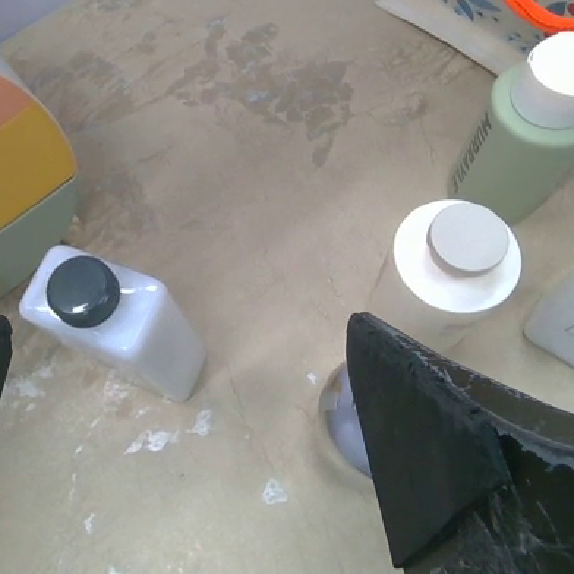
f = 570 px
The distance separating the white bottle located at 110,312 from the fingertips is one hundred forty-eight millimetres.
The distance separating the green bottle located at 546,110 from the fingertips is two hundred ninety-seven millimetres.
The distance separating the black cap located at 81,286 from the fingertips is one hundred forty-seven millimetres.
